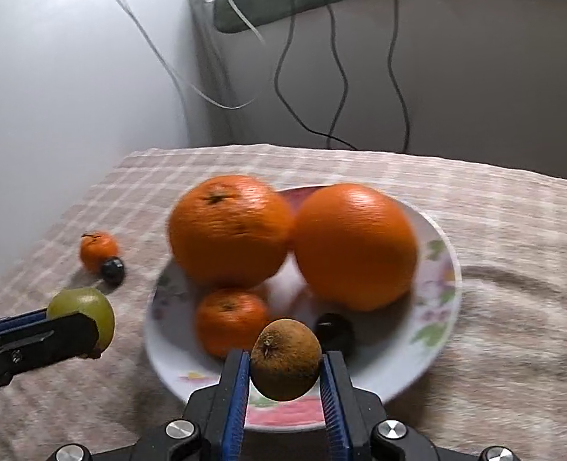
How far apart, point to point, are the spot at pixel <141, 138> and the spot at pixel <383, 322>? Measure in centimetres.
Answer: 53.2
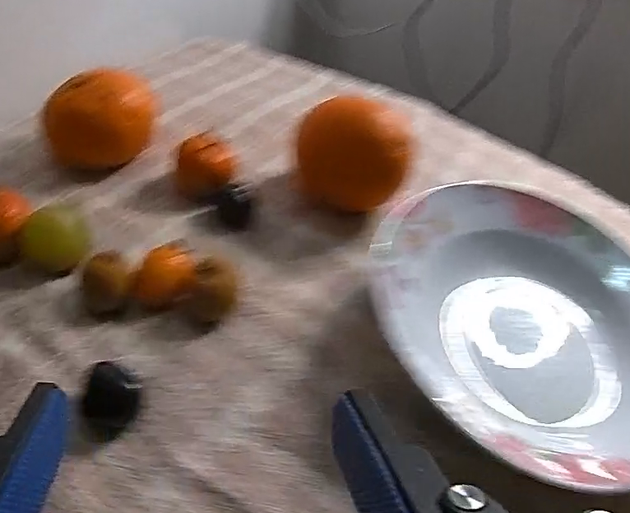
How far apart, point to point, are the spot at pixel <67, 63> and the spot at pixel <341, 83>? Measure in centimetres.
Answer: 24.4
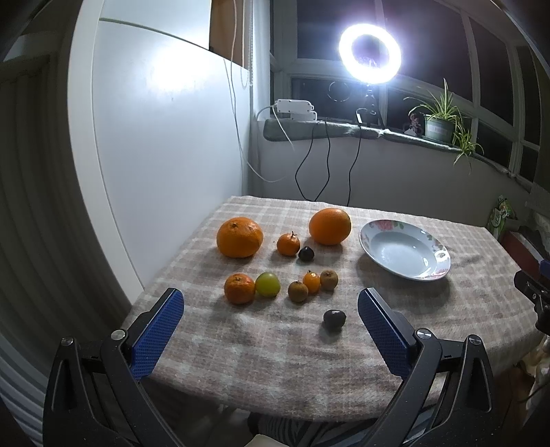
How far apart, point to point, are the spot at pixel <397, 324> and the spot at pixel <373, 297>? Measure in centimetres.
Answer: 2.1
